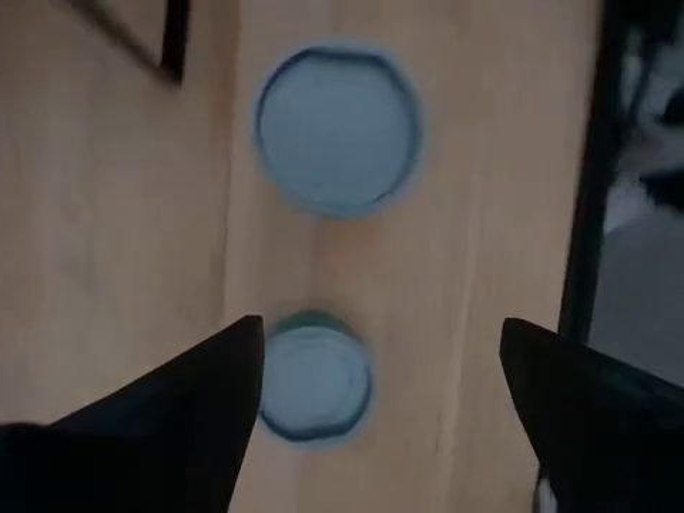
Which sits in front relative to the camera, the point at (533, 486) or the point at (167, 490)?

The point at (167, 490).

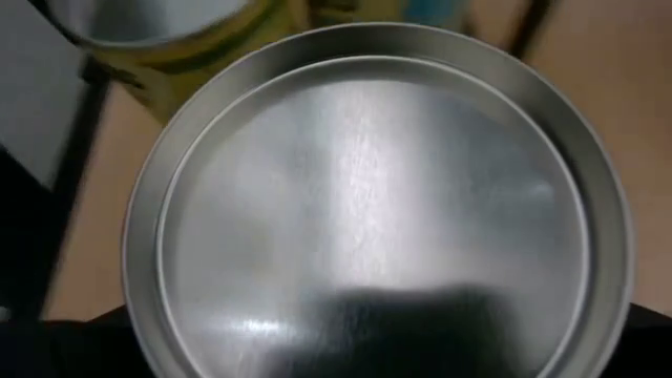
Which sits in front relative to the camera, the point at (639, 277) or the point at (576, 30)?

The point at (639, 277).

